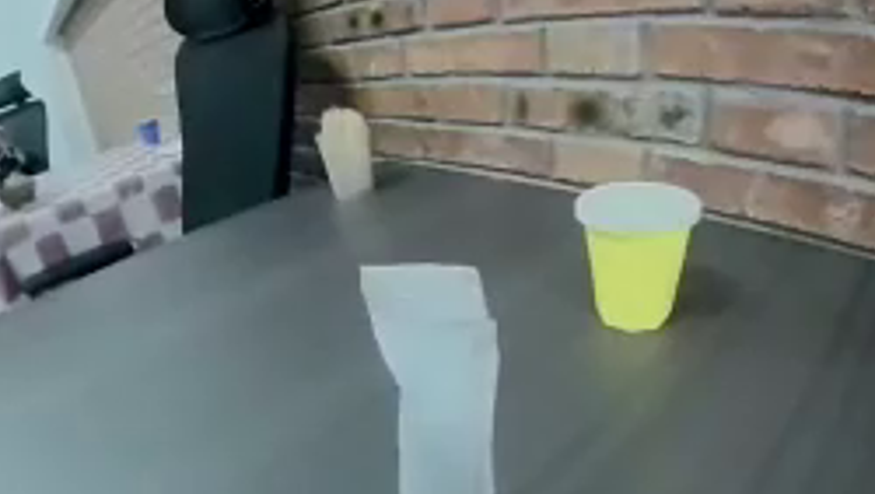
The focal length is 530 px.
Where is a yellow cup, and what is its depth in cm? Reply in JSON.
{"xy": [624, 247], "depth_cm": 28.5}
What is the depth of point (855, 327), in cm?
28.9
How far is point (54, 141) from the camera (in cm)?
290.2
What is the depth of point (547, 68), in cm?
50.7
